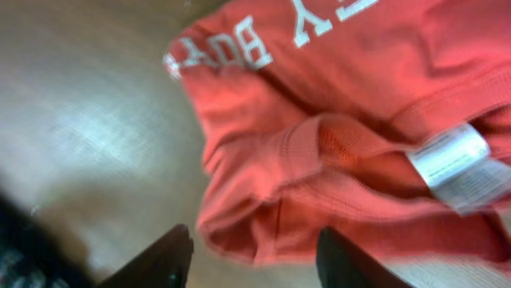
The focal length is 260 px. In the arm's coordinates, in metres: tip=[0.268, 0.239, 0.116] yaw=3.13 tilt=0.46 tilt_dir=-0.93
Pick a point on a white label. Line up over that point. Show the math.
White label: pixel (449, 154)
Where the gripper would land: (282, 197)
Offset right in the image: about 0.089 m
Offset up in the image: about 0.026 m
Image right, in the arm's axes = (cos(yaw), sin(yaw)) = (cos(3.13), sin(3.13)) = (-1.000, 0.012)
Image up, in the arm's axes = (-sin(yaw), cos(yaw)) = (-0.012, -1.000)
Move = offset right * image right + offset up * image up = 0.089 * (-1.000, 0.012) + 0.026 * (-0.012, -1.000) = (-0.089, -0.025) m
New position = tip + move = (0.268, 0.239) + (-0.089, -0.025) = (0.179, 0.214) m
Distance to move = sqrt((-0.089)^2 + (-0.025)^2) = 0.092 m
Lined up before moving (within 0.02 m)? 0.092 >= 0.02, so no
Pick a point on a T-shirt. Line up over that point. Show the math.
T-shirt: pixel (327, 81)
Where the gripper would land: (282, 197)
Offset right in the image: about 0.023 m
Offset up in the image: about 0.067 m
Image right, in the arm's axes = (cos(yaw), sin(yaw)) = (cos(3.13), sin(3.13)) = (-1.000, 0.012)
Image up, in the arm's axes = (-sin(yaw), cos(yaw)) = (-0.012, -1.000)
Move = offset right * image right + offset up * image up = 0.023 * (-1.000, 0.012) + 0.067 * (-0.012, -1.000) = (-0.024, -0.067) m
New position = tip + move = (0.268, 0.239) + (-0.024, -0.067) = (0.244, 0.172) m
Distance to move = sqrt((-0.024)^2 + (-0.067)^2) = 0.071 m
Lined up before moving (within 0.02 m)? 0.071 >= 0.02, so no
